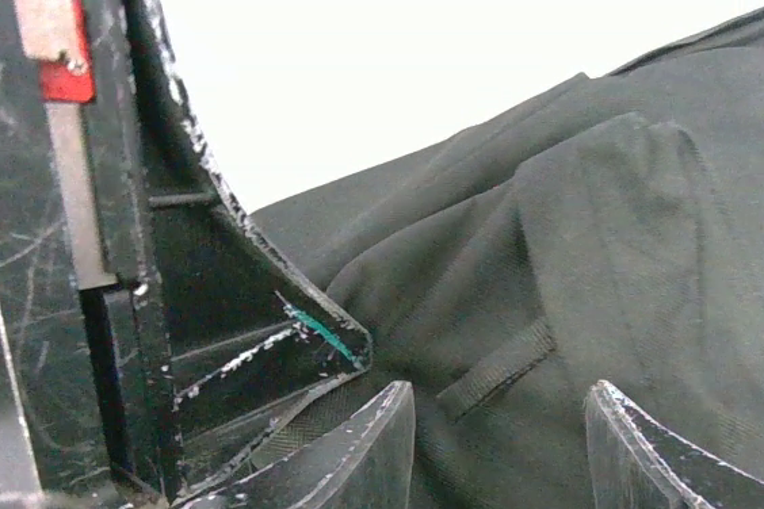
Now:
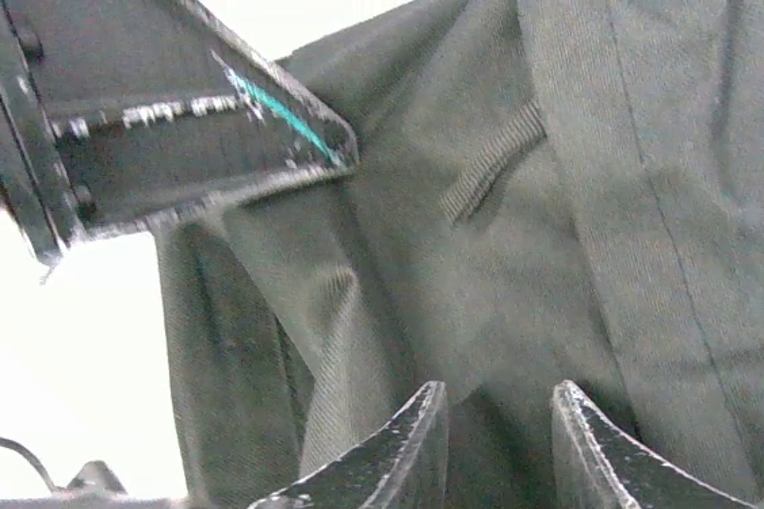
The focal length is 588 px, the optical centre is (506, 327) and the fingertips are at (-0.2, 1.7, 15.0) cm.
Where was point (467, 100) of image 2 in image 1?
[476, 311]
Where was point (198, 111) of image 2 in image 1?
[267, 346]
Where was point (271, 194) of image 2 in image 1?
[307, 405]
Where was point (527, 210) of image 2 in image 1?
[534, 409]
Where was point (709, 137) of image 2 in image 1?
[696, 349]
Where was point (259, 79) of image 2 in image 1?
[308, 307]
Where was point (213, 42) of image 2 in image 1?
[278, 284]
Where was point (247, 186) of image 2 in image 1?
[293, 405]
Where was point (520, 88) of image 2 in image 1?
[530, 306]
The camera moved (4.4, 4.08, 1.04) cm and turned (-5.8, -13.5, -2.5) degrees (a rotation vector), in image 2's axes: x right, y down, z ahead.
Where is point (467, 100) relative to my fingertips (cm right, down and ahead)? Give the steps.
In image 1: (476, 311)
Lens distortion: small
With the camera's turn undone = (476, 311) rotated by (5.8, 13.5, 2.5) degrees = (618, 252)
Disparity in y = 252 − 100 = 152 px
Pixels from centre = 252 − 327 = -75 px
Depth = (focal length × move down − pixels from centre × move ahead) / disparity = (588 × 4.08 − (-75) × 1.04) / 152 = (2399.04 − (-78)) / 152 = 2477.04 / 152 = 16.3 cm
Right of the camera = (x − centre x) × depth / focal length = (467 − 506) × 16.3 / 588 = -1.1 cm
Down from the camera = (y − centre y) × depth / focal length = (100 − 327) × 16.3 / 588 = -6.3 cm
From the fingertips = (right, down, depth) − fingertips = (-1.1, -6.3, 16.3) − (-0.2, 1.7, 15.0) = (-0.9, -8.0, 1.3) cm
Between the fingers? no
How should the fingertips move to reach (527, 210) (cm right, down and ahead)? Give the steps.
In image 1: (534, 409)
Lens distortion: small
With the camera's turn undone = (534, 409) rotated by (5.8, 13.5, 2.5) degrees = (674, 355)
Disparity in x = 674 − 527 = 147 px
Pixels from centre = 674 − 506 = 168 px
Depth = (focal length × move right − pixels from centre × move ahead) / disparity = (588 × 4.4 − 168 × 1.04) / 147 = (2587.2 − 174.72) / 147 = 2412.48 / 147 = 16.4 cm
Right of the camera = (x − centre x) × depth / focal length = (527 − 506) × 16.4 / 588 = 0.6 cm
Down from the camera = (y − centre y) × depth / focal length = (210 − 327) × 16.4 / 588 = -3.3 cm
From the fingertips = (right, down, depth) − fingertips = (0.6, -3.3, 16.4) − (-0.2, 1.7, 15.0) = (0.8, -5.0, 1.4) cm
Between the fingers? no
